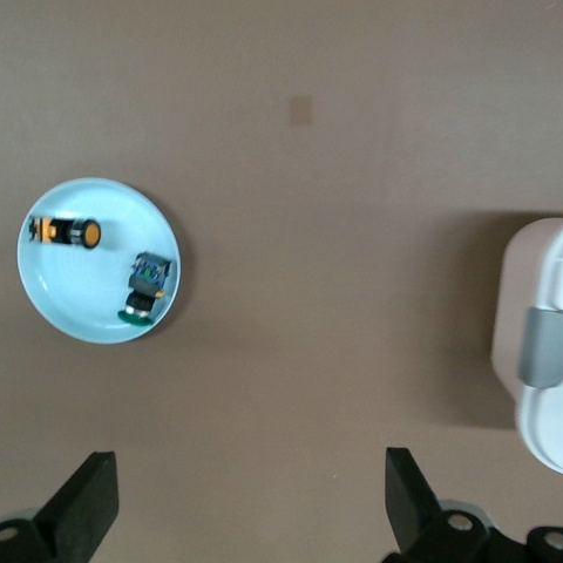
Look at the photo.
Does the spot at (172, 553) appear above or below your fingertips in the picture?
The spot at (172, 553) appears below the fingertips in the picture.
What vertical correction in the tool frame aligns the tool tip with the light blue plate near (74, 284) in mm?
The light blue plate is 33 mm up.
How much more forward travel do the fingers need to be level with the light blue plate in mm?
367 mm from the fingertips.
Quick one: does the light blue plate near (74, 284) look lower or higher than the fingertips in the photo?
The light blue plate near (74, 284) is higher in the photo.
